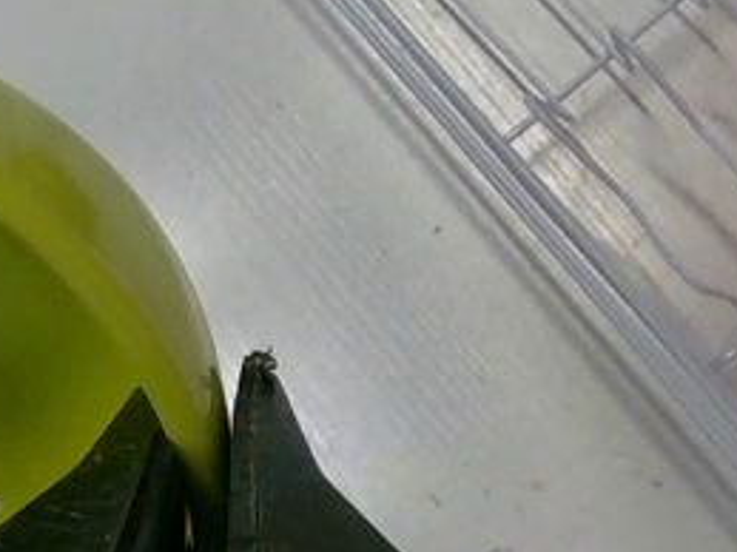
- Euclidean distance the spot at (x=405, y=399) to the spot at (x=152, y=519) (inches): 13.5
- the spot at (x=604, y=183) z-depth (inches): 17.0
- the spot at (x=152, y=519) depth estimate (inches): 3.8
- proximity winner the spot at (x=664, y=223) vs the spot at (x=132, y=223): spot at (x=132, y=223)
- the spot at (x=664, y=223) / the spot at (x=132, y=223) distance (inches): 12.9
